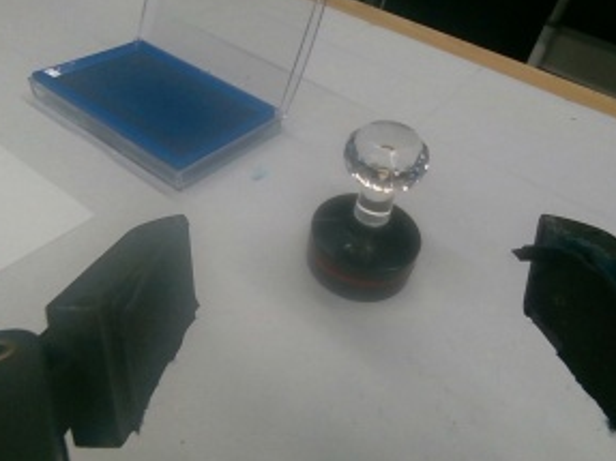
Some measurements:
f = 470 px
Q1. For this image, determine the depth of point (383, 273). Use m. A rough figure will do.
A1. approximately 0.20 m

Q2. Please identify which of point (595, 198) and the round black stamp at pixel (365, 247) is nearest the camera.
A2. the round black stamp at pixel (365, 247)

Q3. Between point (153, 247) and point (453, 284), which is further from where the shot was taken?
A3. point (453, 284)

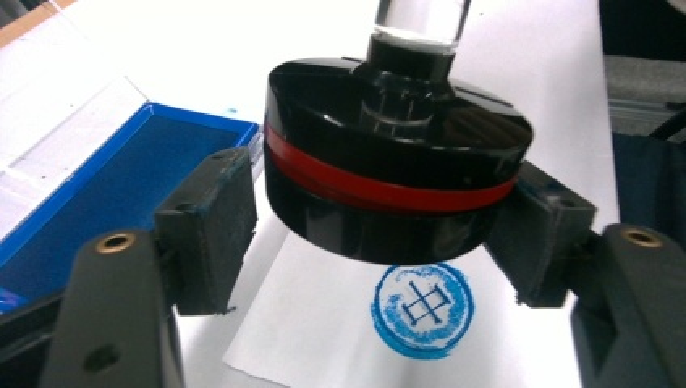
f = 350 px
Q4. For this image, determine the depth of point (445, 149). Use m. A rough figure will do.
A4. approximately 0.07 m

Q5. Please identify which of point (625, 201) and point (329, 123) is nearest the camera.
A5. point (329, 123)

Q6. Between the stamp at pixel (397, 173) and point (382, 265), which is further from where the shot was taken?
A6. point (382, 265)

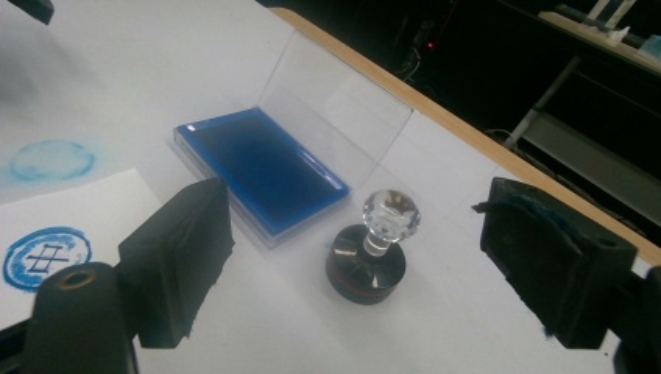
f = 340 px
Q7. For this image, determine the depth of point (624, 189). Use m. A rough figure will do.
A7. approximately 1.45 m

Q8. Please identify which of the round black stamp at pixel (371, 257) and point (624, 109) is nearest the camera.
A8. the round black stamp at pixel (371, 257)

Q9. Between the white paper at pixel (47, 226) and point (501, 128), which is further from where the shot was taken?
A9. point (501, 128)

